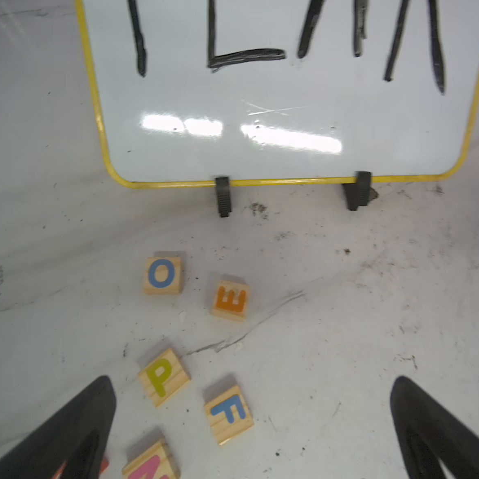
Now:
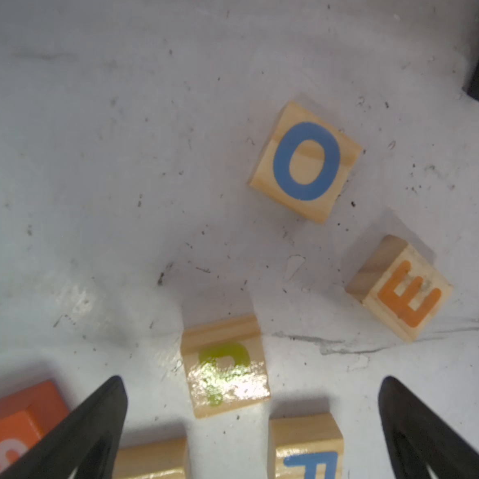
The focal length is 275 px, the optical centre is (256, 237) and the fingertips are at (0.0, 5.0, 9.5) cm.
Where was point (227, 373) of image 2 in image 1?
[162, 376]
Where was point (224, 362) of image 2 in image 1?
[159, 371]
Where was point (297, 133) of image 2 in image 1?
[153, 266]
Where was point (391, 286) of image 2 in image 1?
[220, 300]
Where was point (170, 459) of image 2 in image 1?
[153, 444]
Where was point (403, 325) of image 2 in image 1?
[236, 313]
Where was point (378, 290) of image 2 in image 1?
[215, 304]
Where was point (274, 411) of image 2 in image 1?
[205, 397]
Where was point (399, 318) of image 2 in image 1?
[232, 311]
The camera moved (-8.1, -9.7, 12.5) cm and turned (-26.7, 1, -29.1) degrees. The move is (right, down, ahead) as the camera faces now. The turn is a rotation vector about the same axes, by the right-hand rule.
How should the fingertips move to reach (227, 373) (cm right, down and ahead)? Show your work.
In image 1: (162, 376)
Lens distortion: small
Without the rotation = (162, 376) rotated by (26.7, -1, 29.1) degrees = (142, 185)
Shift in y = 185 - 373 = -188 px
Pixels from centre = 185 - 237 = -52 px
Depth = (focal length * move down - pixels from centre * move ahead) / shift = (275 * (-9.7) - (-52) * 12.5) / (-188) = (-2667.5 - (-650)) / (-188) = -2017.5 / (-188) = 10.7 cm
Right of the camera ~ -1.1 cm
Down from the camera ~ 5.0 cm
Offset = (right, down, depth) - fingertips = (-1.1, 5.0, 10.7) - (0.0, 5.0, 9.5) = (-1.1, 0.0, 1.2) cm
Between the fingers? maybe
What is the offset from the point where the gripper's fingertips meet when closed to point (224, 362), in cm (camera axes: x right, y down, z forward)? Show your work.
In image 1: (159, 371)
Lens distortion: small
Without the rotation = (159, 371) rotated by (26.7, -1, 29.1) degrees = (141, 179)
Shift in y = 179 - 362 = -183 px
Pixels from centre = 179 - 237 = -58 px
Depth = (focal length * move down - pixels from centre * move ahead) / shift = (275 * (-9.7) - (-58) * 12.5) / (-183) = (-2667.5 - (-725)) / (-183) = -1942.5 / (-183) = 10.6 cm
Right of the camera ~ -1.2 cm
Down from the camera ~ 4.5 cm
Offset = (right, down, depth) - fingertips = (-1.2, 4.5, 10.6) - (0.0, 5.0, 9.5) = (-1.2, -0.5, 1.1) cm
Between the fingers? maybe
